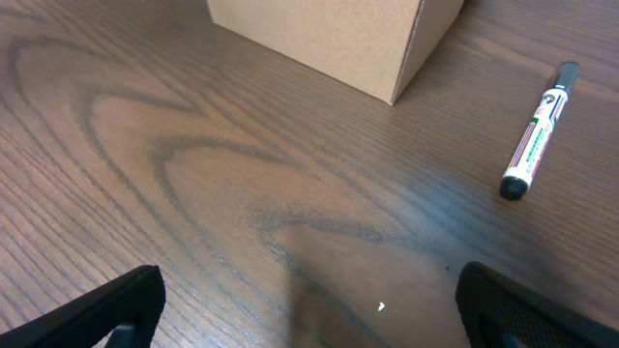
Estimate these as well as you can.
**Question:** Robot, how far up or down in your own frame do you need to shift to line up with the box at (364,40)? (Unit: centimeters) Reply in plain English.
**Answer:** About 6.5 centimeters up.

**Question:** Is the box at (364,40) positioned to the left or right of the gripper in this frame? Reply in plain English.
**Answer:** Right, I think.

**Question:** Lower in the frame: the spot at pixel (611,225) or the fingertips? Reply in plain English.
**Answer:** The fingertips are lower in the frame.

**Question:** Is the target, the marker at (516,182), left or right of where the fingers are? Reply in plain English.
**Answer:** The marker at (516,182)? right.

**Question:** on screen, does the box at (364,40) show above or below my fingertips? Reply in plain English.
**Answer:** The box at (364,40) appears above the fingertips in the photo.

